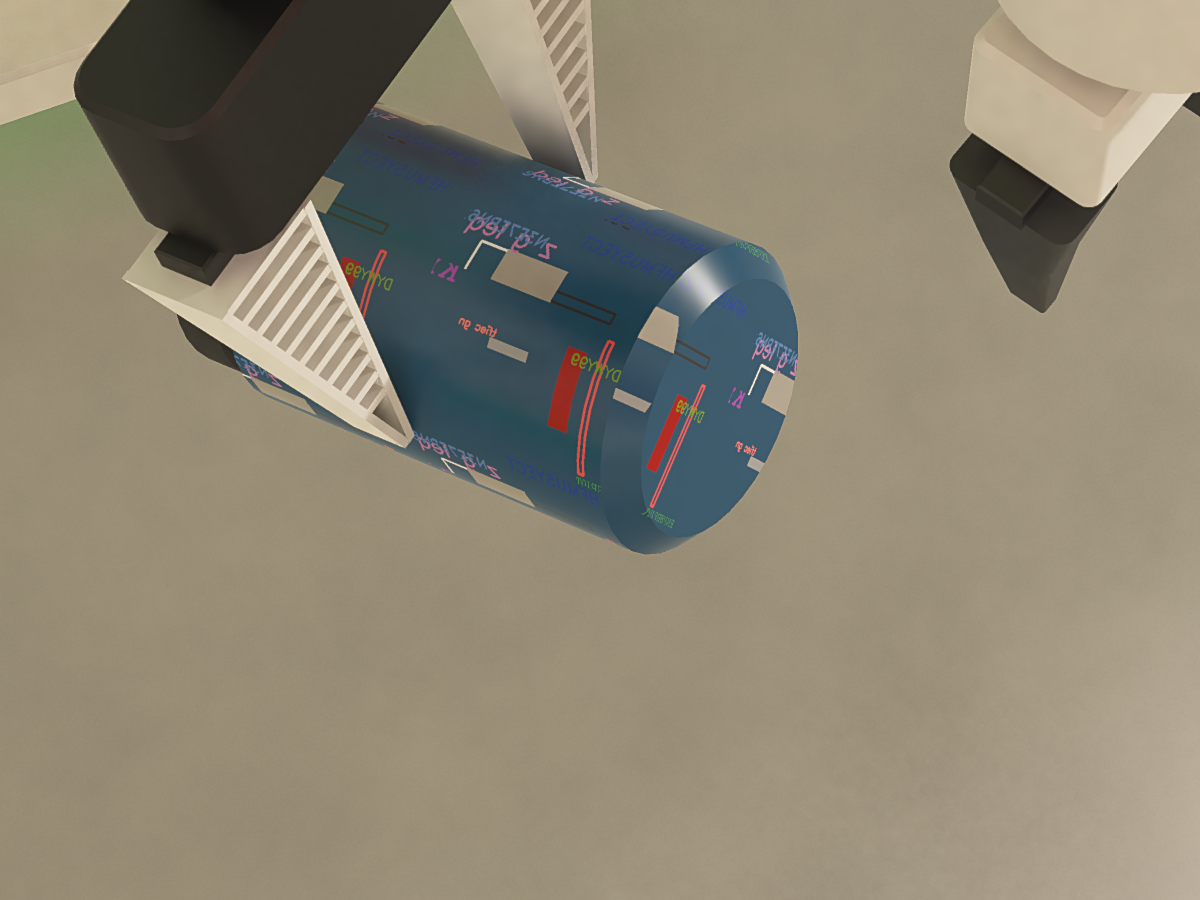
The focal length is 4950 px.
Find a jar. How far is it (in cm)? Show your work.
Position in the image: (553, 333)
Opposite edges: (438, 468), (563, 172)
Apparent span = sqrt((563 - 438)^2 + (468 - 172)^2) = 321 px
True span ≈ 6.8 cm
Depth = focal length * true span / apparent span = 4950 * 6.8 / 321 = 104.9 cm
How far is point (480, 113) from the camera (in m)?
2.004
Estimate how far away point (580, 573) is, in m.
1.949
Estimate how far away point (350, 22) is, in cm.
95.9
